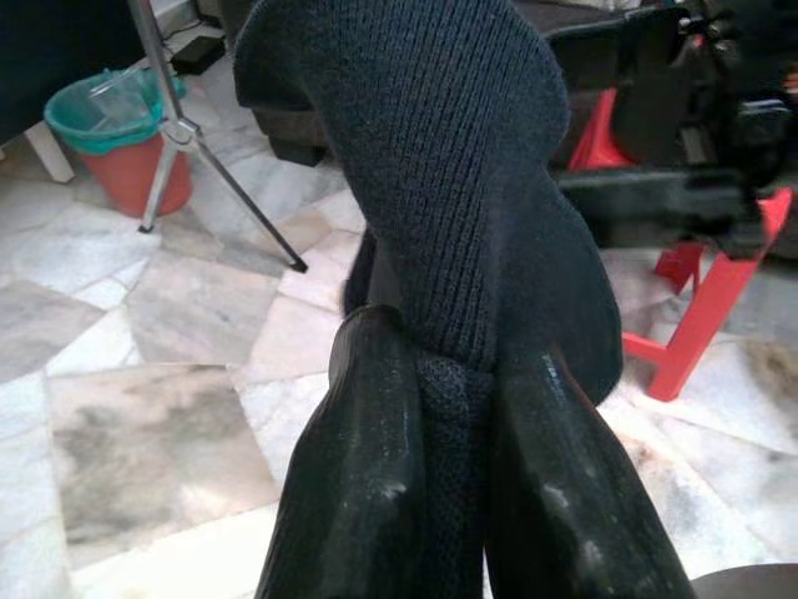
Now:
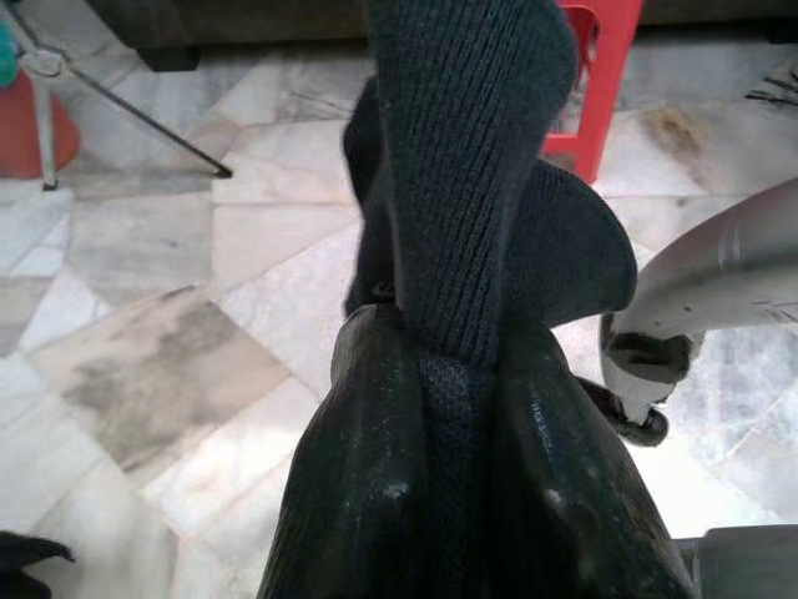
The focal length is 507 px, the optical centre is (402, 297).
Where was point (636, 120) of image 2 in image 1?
[736, 346]
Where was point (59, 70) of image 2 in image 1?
[188, 140]
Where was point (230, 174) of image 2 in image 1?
[304, 269]
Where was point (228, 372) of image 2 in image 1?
[218, 471]
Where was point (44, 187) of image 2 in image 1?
[139, 228]
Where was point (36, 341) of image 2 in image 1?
[62, 368]
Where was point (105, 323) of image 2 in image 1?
[128, 374]
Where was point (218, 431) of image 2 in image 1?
[179, 534]
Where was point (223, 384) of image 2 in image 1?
[207, 483]
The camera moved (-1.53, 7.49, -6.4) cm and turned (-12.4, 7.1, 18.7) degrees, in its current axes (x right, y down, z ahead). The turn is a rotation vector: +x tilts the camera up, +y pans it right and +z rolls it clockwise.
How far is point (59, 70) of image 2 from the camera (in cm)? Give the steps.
Same point in image 1: (188, 140)
Lens distortion: small
Corrected for the turn = (188, 140) rotated by (12.4, -7.1, -18.7) degrees = (22, 99)
Parallax in x = 22 - 59 = -37 px
Pixels from centre = 22 - 402 = -380 px
Depth = (focal length × move right - pixels from centre × move ahead) / parallax = (507 × (-1.53) - (-380) × (-6.4)) / (-37) = (-775.71 - 2432) / (-37) = -3207.71 / (-37) = 86.7 cm
